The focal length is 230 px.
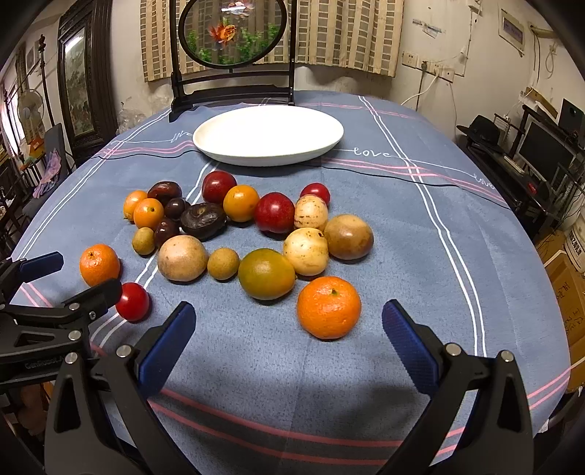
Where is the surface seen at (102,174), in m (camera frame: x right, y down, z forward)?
(-0.367, -0.127, 0.314)

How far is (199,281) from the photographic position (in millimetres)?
181

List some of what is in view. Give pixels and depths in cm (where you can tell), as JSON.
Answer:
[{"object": "green-orange citrus", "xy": [266, 273], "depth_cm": 15.2}, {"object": "empty white oval plate", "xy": [268, 133], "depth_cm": 38.4}, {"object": "monitor", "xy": [544, 149]}, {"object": "round painted screen", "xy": [231, 33]}]

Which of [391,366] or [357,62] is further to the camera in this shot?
[357,62]

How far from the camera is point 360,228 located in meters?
0.185

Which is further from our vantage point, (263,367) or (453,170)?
(453,170)

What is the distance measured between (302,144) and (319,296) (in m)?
0.284

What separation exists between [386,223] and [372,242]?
5.7 cm

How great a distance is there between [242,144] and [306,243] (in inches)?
10.38

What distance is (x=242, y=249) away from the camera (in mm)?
204

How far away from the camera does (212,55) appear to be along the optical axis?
44.1 cm

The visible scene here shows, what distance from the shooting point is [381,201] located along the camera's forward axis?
0.257m

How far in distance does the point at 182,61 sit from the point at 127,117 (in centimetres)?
61.6

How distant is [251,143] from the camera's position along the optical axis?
356 mm

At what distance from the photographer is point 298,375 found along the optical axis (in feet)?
0.416

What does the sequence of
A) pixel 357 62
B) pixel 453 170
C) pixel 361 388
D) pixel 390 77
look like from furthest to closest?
pixel 390 77 → pixel 357 62 → pixel 453 170 → pixel 361 388

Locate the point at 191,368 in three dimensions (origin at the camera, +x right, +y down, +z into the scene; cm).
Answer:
(-6.7, 8.9, 12.5)

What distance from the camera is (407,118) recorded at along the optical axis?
1.623ft
